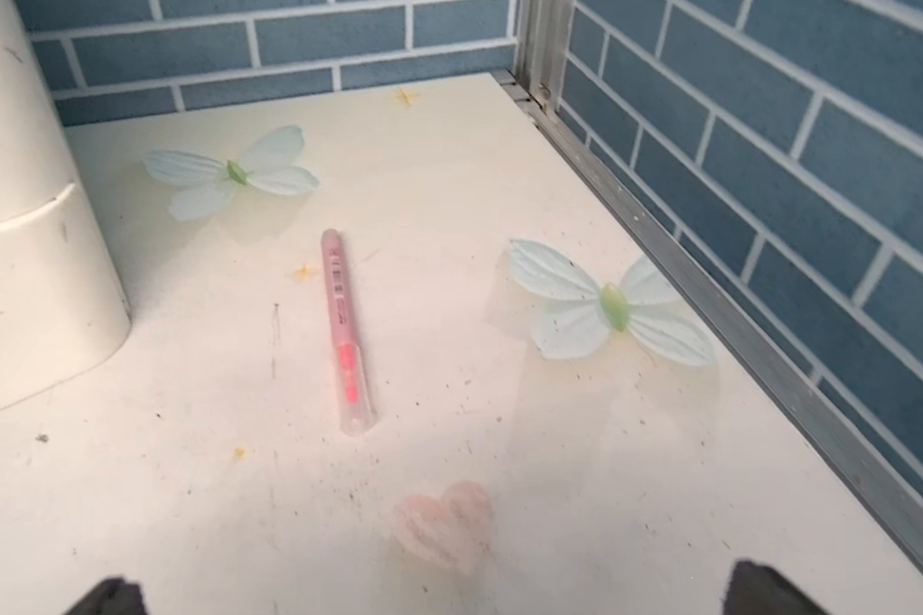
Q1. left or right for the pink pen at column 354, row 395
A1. left

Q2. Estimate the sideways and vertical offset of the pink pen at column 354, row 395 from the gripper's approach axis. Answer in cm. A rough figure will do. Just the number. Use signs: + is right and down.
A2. (-3, 8)

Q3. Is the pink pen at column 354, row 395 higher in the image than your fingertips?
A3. yes

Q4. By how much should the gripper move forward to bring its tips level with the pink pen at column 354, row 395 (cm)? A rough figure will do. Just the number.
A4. 14

